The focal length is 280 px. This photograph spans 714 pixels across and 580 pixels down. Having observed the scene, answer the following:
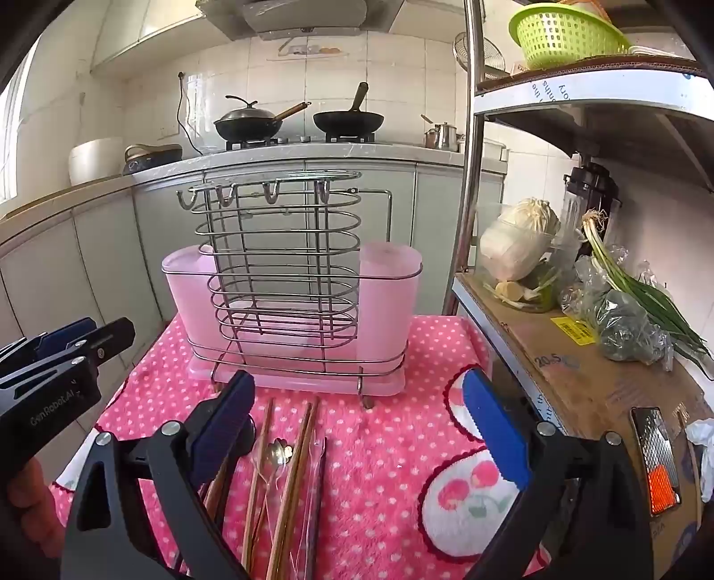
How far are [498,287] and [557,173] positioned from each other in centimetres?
54.0

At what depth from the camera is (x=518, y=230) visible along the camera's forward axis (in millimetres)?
399

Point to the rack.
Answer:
[290,286]

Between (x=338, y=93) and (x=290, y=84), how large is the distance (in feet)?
0.884

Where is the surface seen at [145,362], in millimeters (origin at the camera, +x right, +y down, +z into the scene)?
(-320, 102, 311)

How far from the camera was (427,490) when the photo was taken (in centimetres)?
20.1

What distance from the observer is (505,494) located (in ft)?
0.602

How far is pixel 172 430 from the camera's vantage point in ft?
0.202

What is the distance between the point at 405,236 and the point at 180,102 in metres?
1.542

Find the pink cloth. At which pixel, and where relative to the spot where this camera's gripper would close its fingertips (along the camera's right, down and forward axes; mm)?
(394, 439), offset (36, 114, 128)

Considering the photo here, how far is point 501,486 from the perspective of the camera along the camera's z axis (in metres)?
0.191

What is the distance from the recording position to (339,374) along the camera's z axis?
0.288 metres

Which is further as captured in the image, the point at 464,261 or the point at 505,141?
the point at 505,141

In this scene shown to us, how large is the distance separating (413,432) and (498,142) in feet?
3.641

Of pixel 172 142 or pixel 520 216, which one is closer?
pixel 520 216

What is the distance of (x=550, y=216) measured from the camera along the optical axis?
423 millimetres

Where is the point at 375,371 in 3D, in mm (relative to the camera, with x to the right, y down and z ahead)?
(18, 83, 290)

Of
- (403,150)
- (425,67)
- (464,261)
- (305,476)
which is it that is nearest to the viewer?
(305,476)

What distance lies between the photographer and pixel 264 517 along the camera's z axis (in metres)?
0.171
